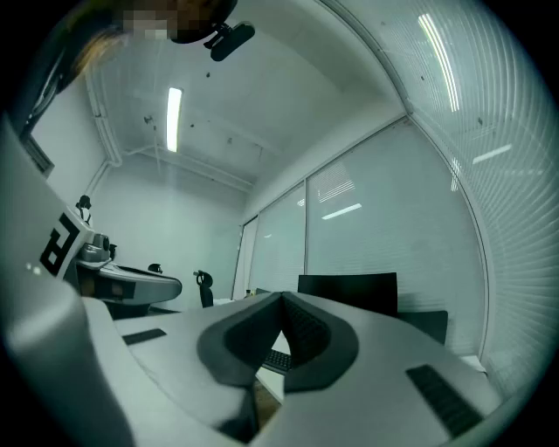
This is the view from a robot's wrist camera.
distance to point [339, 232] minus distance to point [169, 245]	-131 cm
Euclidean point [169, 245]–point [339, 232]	318 cm
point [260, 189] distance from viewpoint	296 cm
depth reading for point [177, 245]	243 cm
